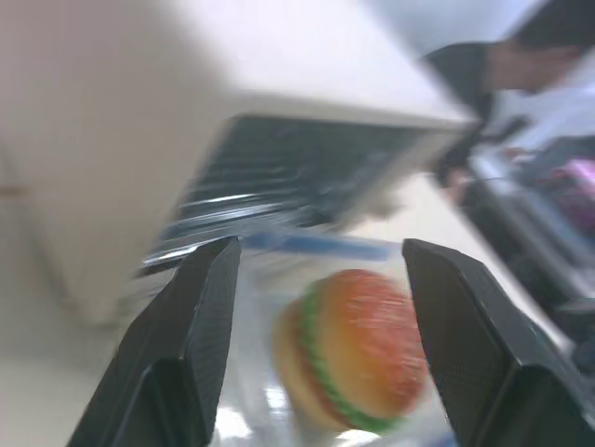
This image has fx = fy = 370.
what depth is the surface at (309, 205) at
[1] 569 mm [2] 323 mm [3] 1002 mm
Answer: [2]
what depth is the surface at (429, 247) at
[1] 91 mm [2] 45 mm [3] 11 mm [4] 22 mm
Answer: [1]
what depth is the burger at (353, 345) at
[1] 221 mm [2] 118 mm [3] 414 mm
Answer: [1]
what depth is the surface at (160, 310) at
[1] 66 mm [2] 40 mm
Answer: [1]
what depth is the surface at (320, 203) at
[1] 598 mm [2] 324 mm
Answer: [2]
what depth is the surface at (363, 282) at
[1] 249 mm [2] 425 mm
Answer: [1]
